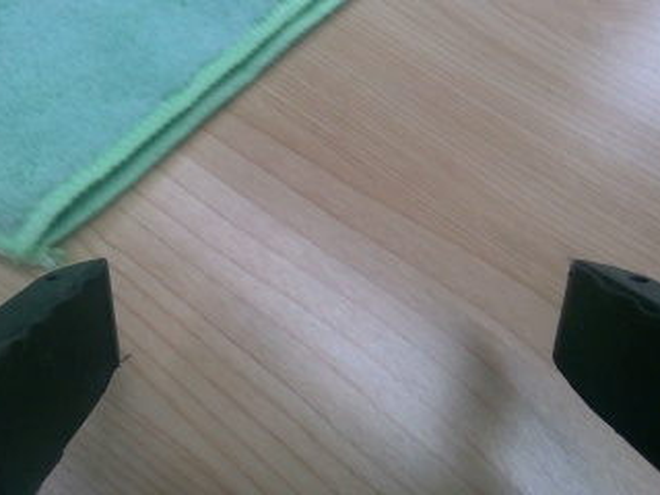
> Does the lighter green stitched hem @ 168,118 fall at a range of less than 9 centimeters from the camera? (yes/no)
no
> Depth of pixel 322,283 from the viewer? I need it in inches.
4.7 inches
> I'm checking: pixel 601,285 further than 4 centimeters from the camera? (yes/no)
yes
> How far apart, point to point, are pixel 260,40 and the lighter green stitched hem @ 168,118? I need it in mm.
43 millimeters
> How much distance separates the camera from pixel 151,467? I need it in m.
0.099 meters
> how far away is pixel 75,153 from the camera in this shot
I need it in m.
0.123 meters
